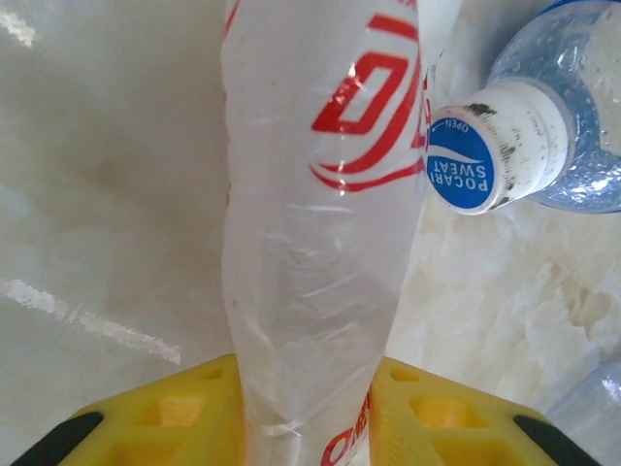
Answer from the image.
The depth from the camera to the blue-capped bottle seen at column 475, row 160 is 3.6 inches.
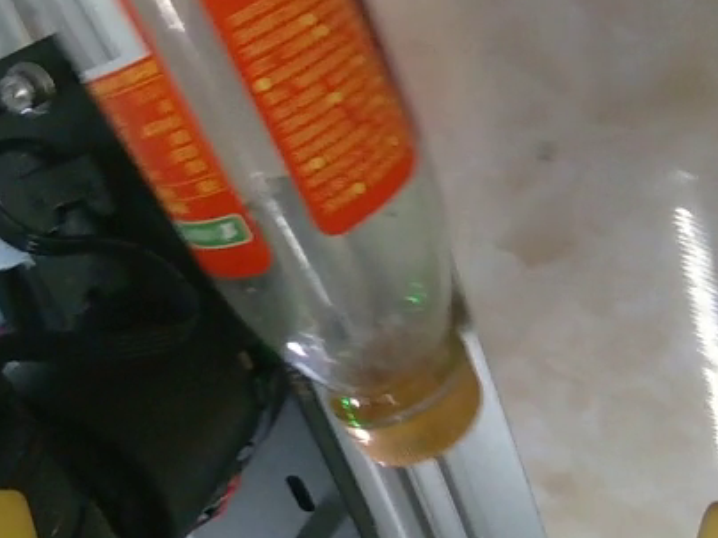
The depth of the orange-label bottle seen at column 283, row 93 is 5.4 inches.
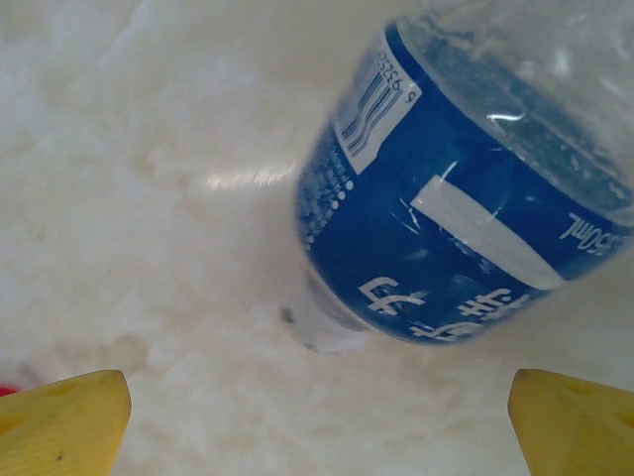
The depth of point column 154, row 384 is 8.4 inches.
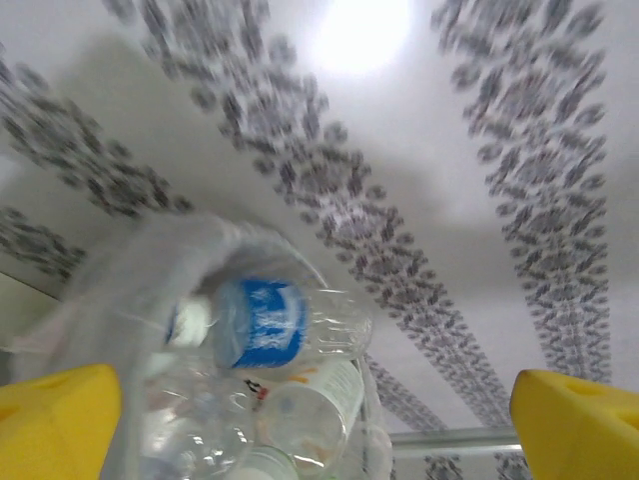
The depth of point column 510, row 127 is 9.2 inches.
